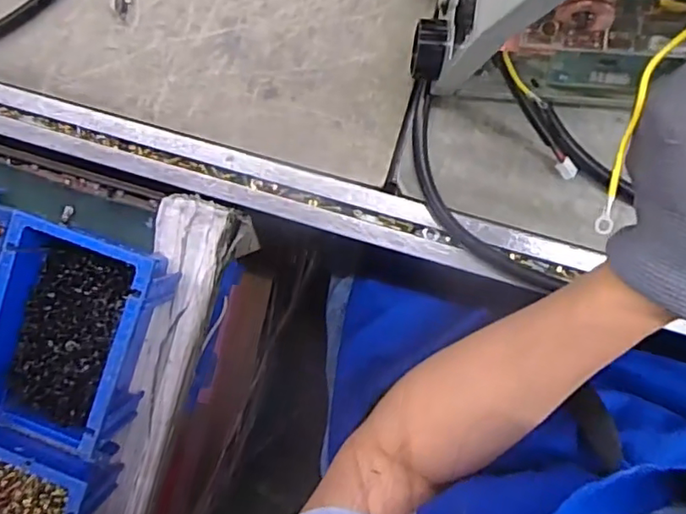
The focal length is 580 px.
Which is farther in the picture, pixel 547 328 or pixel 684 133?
pixel 547 328

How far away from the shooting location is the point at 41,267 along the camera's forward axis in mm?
384

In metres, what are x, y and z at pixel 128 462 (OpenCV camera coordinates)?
(-0.165, 0.157, 0.432)

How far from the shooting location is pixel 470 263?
44.9cm

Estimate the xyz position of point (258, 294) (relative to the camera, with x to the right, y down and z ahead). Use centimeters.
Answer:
(-11.8, 5.1, 78.3)

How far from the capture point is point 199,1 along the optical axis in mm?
430

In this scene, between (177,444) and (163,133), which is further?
(177,444)

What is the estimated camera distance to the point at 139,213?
0.417 m

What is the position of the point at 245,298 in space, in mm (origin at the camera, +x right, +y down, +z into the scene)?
(-134, 55, 770)

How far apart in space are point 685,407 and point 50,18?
601 mm

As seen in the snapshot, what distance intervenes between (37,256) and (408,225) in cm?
27.2

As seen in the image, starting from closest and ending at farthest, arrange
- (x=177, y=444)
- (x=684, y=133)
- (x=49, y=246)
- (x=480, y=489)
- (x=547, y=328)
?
(x=684, y=133) → (x=547, y=328) → (x=480, y=489) → (x=49, y=246) → (x=177, y=444)

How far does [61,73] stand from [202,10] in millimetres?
124

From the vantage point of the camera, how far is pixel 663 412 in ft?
1.582

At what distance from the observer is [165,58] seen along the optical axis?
0.429 metres

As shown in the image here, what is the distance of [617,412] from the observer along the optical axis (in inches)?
18.43

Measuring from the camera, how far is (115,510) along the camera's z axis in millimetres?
434

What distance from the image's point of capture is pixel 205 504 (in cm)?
75.6

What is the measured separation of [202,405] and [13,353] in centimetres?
38.7

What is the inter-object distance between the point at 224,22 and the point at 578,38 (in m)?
0.249

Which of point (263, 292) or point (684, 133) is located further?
point (263, 292)

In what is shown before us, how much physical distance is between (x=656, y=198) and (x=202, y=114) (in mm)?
308

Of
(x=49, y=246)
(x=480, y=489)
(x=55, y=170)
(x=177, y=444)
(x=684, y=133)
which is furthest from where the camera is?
(x=177, y=444)
